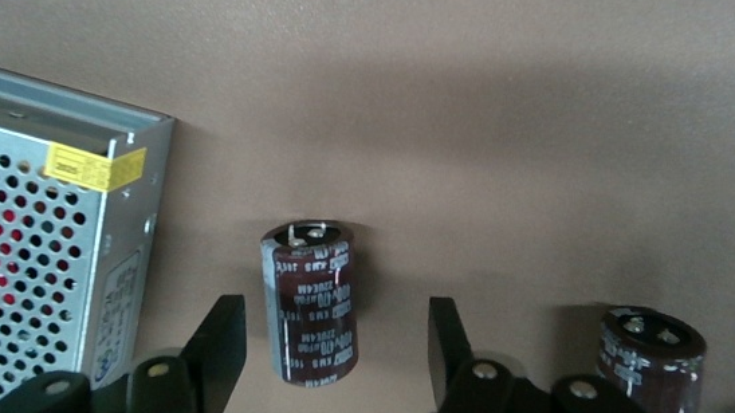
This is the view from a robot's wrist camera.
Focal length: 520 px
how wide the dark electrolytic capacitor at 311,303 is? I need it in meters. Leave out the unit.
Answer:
0.027
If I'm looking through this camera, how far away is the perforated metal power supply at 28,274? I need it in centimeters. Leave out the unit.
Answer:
15.5
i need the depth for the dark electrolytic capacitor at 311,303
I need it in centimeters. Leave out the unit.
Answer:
15.6
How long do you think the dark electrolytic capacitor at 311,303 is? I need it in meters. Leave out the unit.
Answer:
0.052
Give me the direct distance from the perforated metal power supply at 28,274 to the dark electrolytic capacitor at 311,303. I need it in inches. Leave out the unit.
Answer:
3.4
